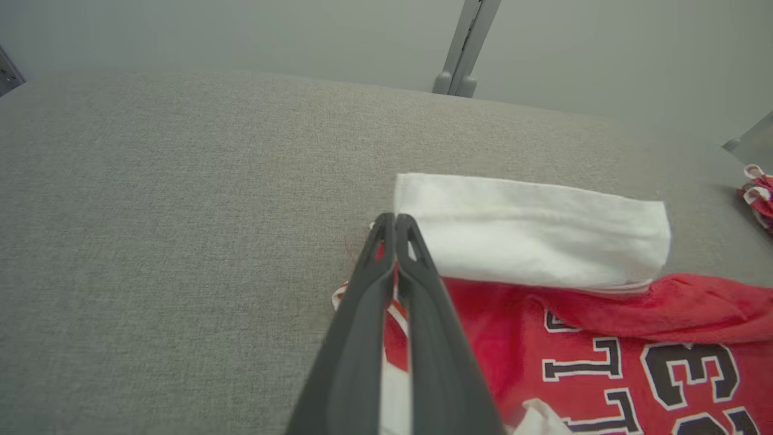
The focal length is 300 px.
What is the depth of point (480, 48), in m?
0.684
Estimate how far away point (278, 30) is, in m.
0.613
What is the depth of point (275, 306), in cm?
17.5
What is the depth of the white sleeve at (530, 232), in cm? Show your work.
Real size ≈ 4.8 cm
Edge pixels: (525, 284), (535, 183)
Size in the image = √((535 − 525)² + (284 − 183)²) = 101 px
Distance from the camera = focal length × real size ÷ size in the image = 300 × 4.8 ÷ 101 = 14.3 cm
